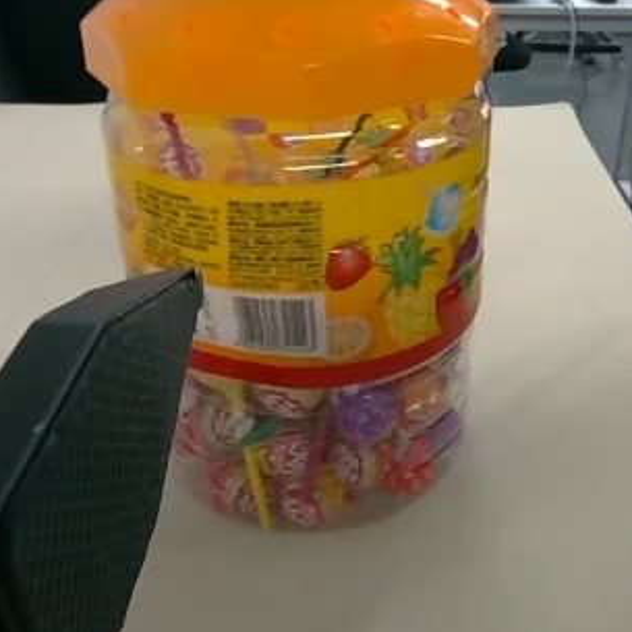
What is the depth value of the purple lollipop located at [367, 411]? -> 25.9cm
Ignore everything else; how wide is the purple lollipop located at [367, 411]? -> 2.0cm
